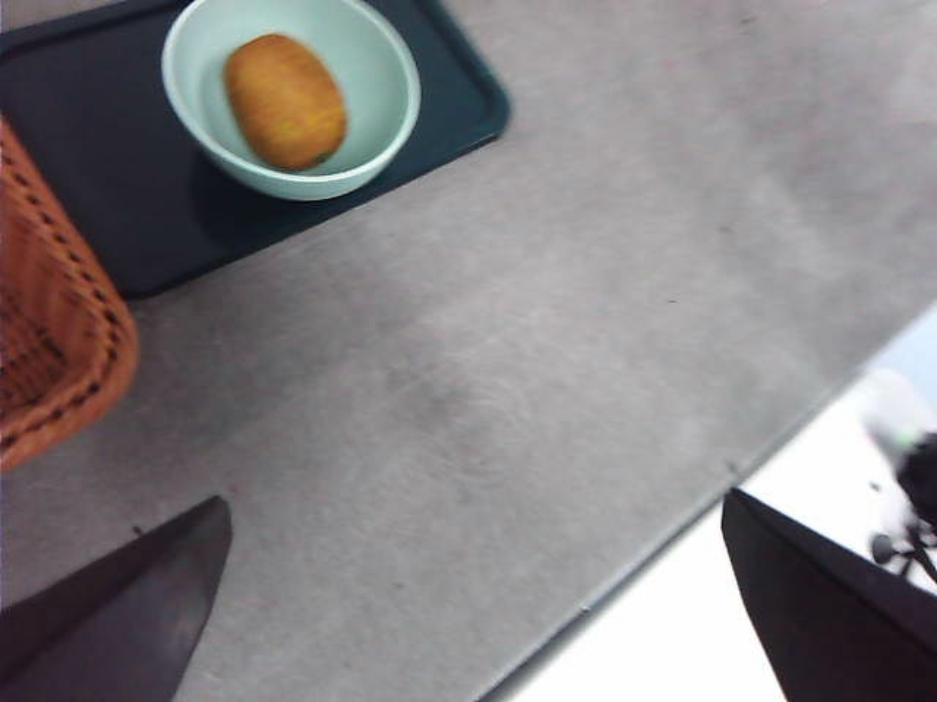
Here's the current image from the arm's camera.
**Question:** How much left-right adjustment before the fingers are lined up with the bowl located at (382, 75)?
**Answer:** Left by 5.4cm.

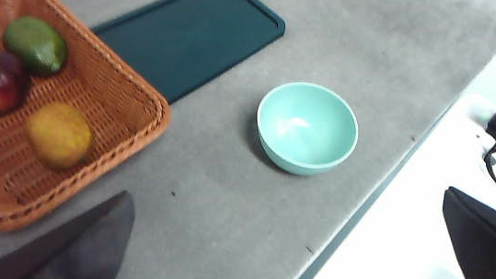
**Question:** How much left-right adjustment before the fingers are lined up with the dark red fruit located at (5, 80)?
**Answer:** Left by 29.5cm.

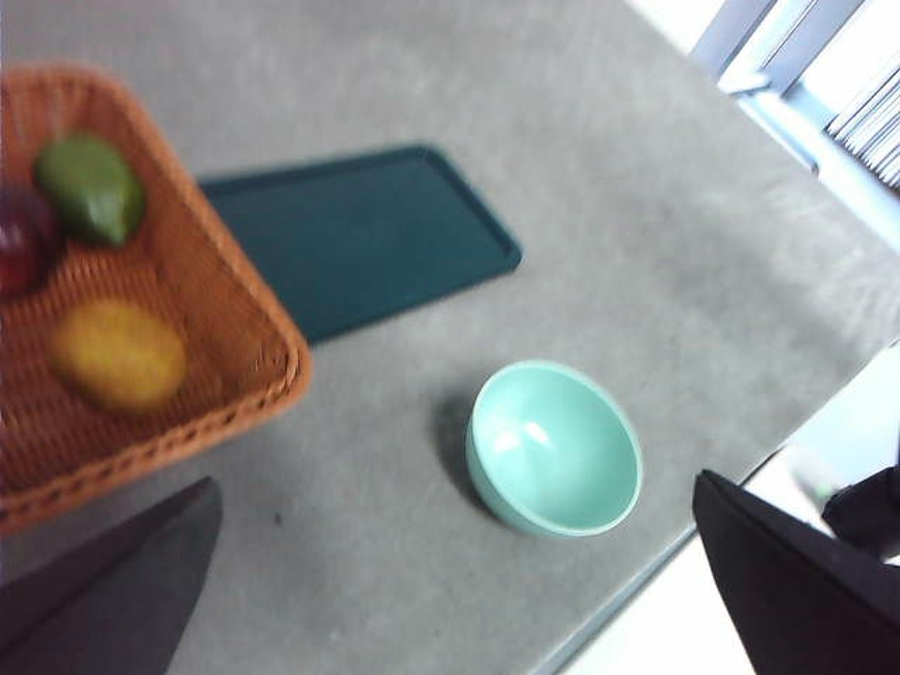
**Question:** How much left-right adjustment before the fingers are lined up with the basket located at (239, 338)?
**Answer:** Left by 13.4cm.

